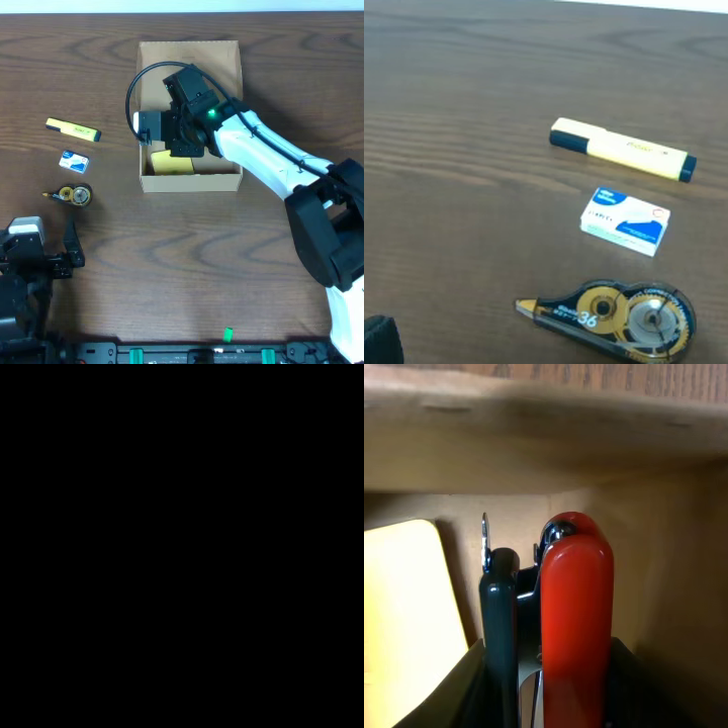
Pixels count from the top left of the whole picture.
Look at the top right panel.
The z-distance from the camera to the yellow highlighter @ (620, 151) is 33.8 cm.
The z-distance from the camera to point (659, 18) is 54.2 cm.
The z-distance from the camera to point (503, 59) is 47.3 cm.
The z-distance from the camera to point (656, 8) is 56.3 cm.
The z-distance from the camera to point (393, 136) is 38.3 cm.
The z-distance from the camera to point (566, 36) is 51.1 cm.
